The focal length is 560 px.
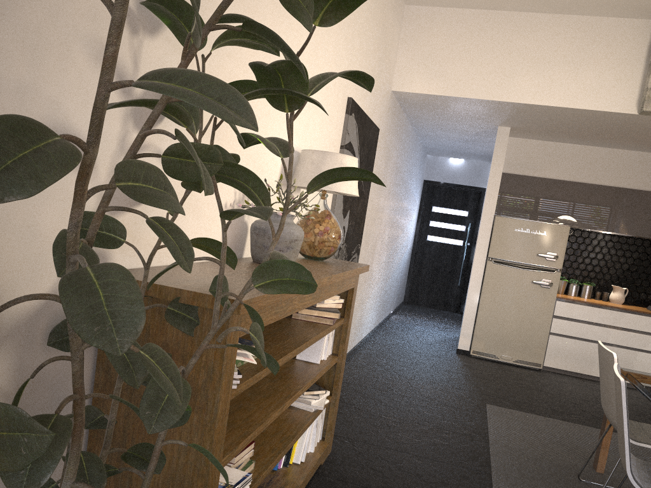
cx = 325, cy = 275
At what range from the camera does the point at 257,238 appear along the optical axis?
2.46m

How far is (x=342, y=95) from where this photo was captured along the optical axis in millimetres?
3854

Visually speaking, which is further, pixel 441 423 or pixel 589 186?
pixel 589 186

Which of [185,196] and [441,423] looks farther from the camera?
[441,423]

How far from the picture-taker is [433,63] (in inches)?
215

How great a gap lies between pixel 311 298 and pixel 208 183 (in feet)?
4.81

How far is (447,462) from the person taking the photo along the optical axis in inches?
140

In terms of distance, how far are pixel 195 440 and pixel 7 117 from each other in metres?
1.24

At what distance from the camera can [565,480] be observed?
3.55 metres

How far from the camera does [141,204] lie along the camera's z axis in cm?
179

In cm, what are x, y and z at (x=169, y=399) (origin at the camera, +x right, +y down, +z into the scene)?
(-31, 25, 111)

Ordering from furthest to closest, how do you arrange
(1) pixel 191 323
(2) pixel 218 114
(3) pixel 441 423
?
1. (3) pixel 441 423
2. (1) pixel 191 323
3. (2) pixel 218 114

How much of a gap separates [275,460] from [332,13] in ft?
5.88

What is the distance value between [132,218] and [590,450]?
3796mm

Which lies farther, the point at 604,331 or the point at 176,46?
the point at 604,331

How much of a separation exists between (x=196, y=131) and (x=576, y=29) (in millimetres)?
4684

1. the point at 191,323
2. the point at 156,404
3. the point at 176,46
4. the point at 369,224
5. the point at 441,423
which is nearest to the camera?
the point at 156,404

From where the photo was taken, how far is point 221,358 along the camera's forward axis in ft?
5.16

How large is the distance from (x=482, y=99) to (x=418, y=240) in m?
5.03

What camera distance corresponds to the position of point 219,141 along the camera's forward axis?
222cm

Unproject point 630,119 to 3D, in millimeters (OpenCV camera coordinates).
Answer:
(2862, -1458, 5285)

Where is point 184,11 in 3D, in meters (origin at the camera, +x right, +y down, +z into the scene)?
(-0.39, -0.73, 1.56)

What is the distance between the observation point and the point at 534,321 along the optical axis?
6.50m
